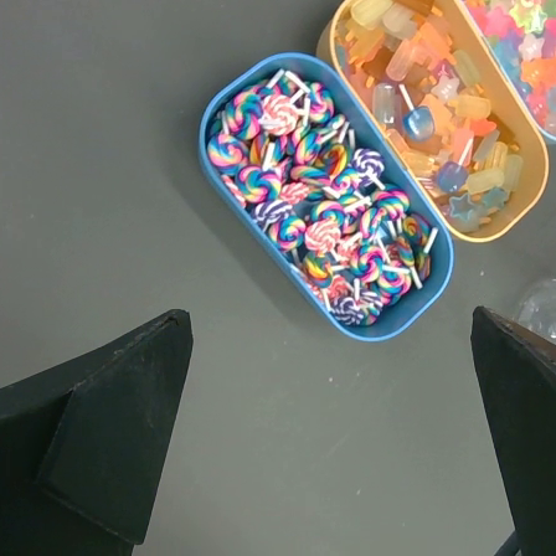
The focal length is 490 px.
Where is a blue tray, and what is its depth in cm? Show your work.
Pixel: (399, 317)
Edges: (236, 80), (416, 317)
Size in the image = √((416 − 236)² + (317 − 80)²) = 298 px
Actual size ≈ 19.0 cm
Distance from the camera = focal length × actual size / size in the image = 490 × 19.0 / 298 = 31.2 cm
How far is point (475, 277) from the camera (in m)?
0.390
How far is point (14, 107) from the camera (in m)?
0.284
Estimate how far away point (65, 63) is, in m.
0.291
